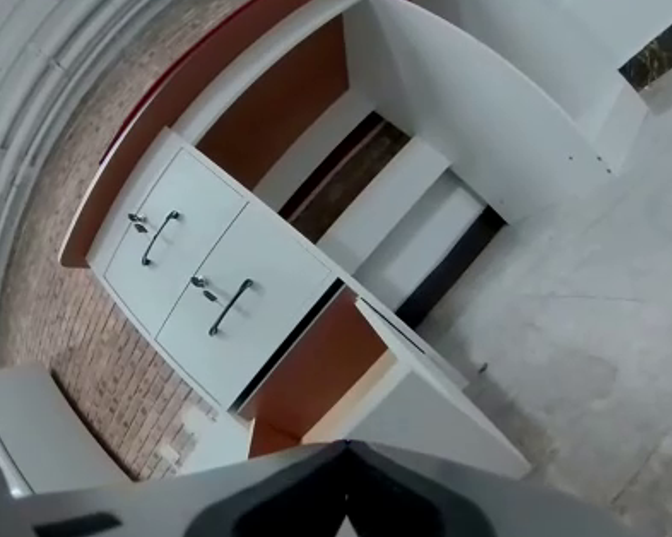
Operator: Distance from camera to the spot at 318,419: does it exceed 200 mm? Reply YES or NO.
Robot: YES
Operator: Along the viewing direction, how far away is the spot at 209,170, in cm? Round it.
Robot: It's about 42 cm away.
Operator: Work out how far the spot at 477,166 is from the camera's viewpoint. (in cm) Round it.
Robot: 69 cm, roughly.
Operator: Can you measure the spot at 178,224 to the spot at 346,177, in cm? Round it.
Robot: It's about 70 cm.
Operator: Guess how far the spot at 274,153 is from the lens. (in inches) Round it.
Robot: I'd estimate 32 in.
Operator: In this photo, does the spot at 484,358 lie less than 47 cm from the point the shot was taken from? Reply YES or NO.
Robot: YES
